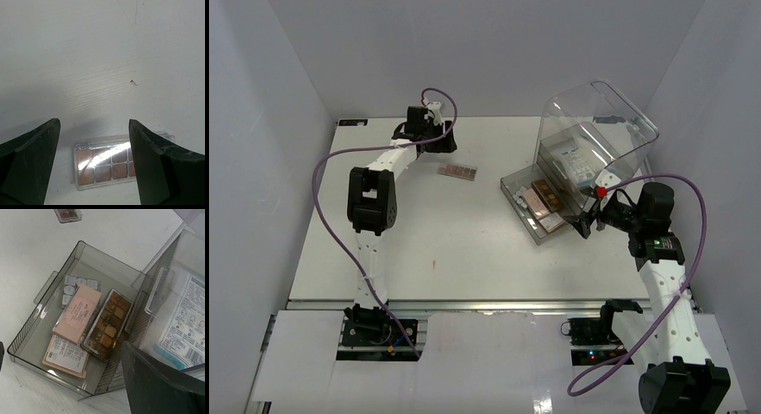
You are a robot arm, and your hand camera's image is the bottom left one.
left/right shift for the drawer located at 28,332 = left 2.5 in
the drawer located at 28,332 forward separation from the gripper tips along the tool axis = 5.4 in
